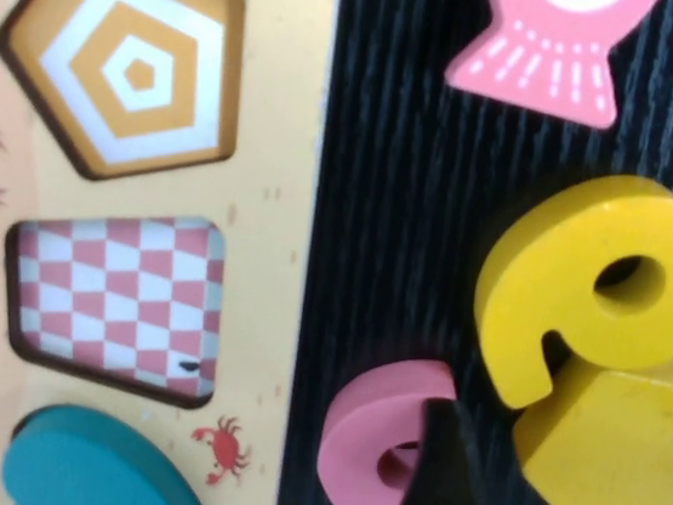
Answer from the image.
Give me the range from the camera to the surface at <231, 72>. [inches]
about 4.2 in
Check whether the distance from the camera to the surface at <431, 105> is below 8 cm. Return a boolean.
false
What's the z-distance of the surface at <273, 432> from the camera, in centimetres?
about 12.4 cm
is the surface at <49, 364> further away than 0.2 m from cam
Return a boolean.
false
